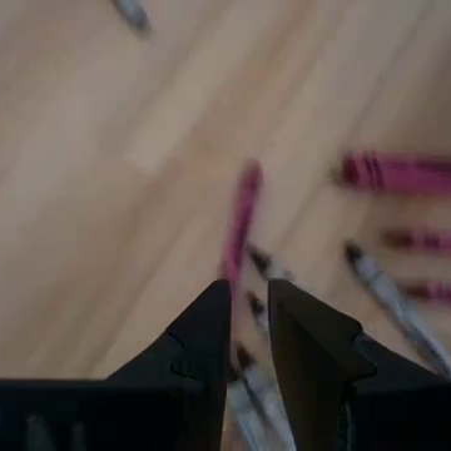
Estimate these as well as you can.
Q1. Along the gripper's pointing direction, how far is the fingertip plane from the magenta crayon at pixel x=241, y=226? Roughly is fine.
A1. 81 mm

